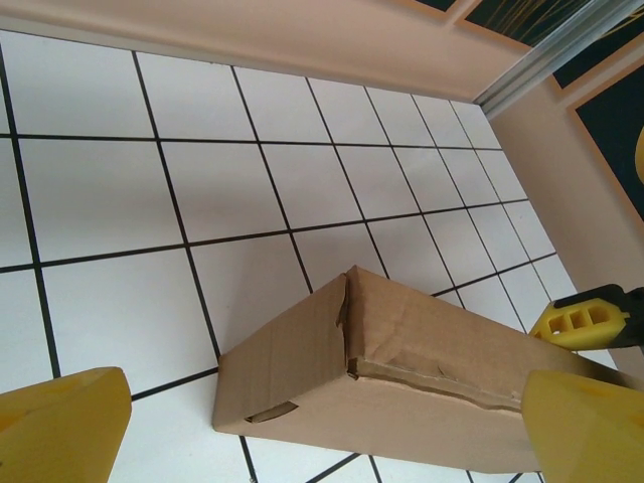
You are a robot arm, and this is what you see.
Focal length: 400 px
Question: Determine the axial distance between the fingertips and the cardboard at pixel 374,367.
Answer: The fingertips would draw even with the cardboard at pixel 374,367 after a forward move of 4.7 centimetres.

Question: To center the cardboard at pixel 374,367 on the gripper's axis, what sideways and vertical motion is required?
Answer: The alignment correction needed for the cardboard at pixel 374,367 in the gripper's own frame is 1.9 centimetres to the right and 3.8 centimetres down.

